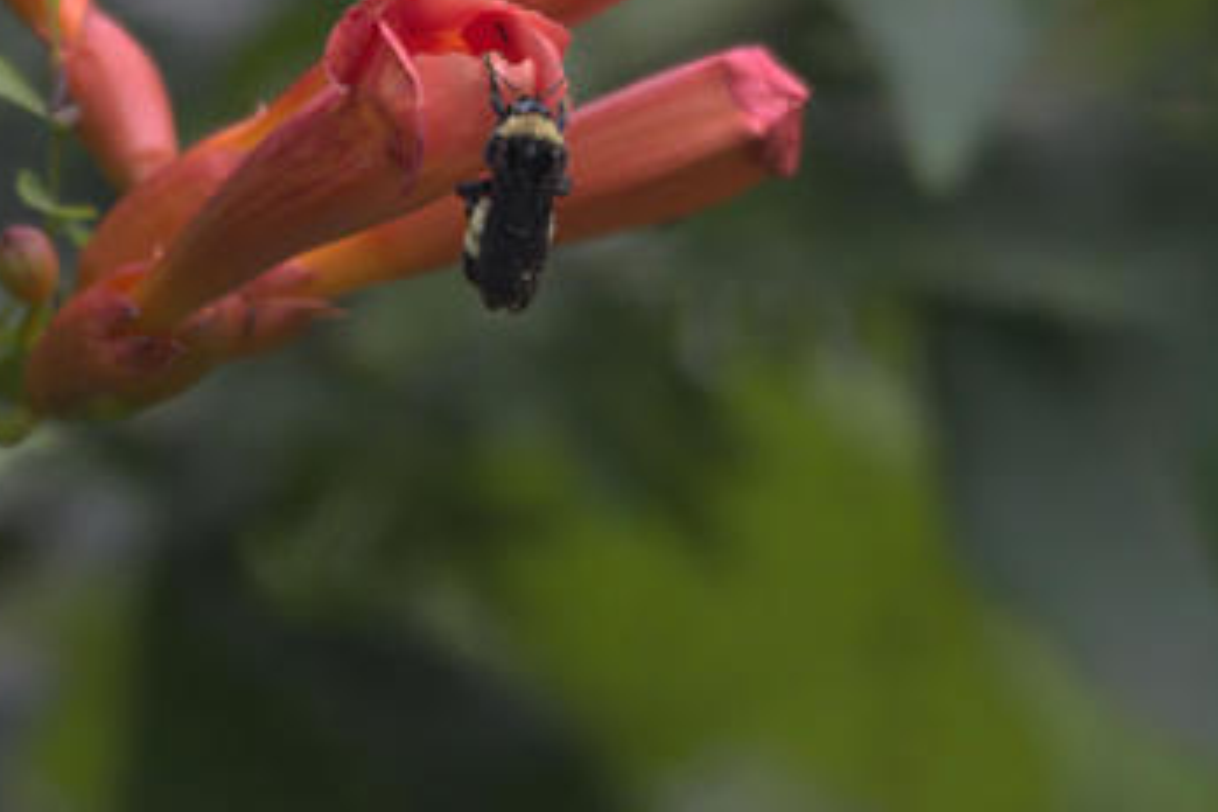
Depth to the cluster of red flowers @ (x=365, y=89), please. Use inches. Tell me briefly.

The camera sees the cluster of red flowers @ (x=365, y=89) at a depth of 9.4 in.

